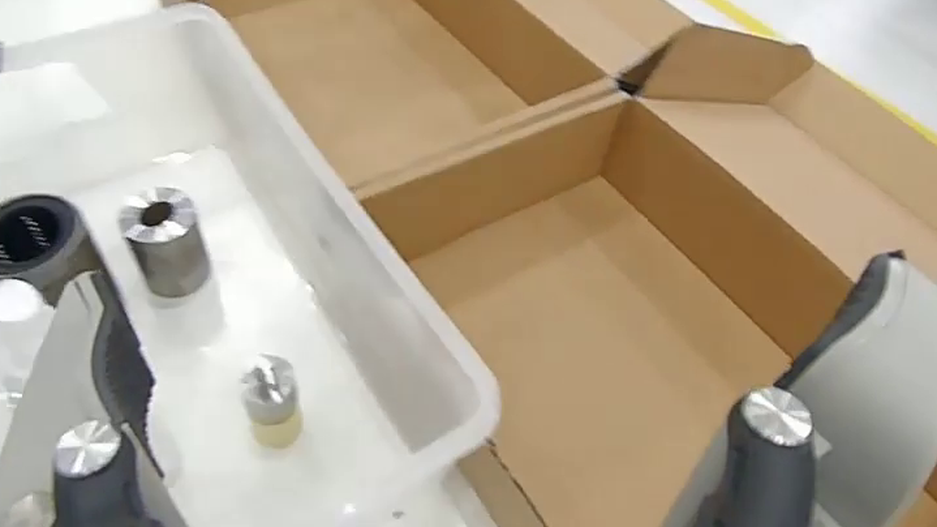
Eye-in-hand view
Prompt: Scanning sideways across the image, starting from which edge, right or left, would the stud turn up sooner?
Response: left

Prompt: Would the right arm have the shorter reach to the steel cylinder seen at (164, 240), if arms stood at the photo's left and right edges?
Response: no

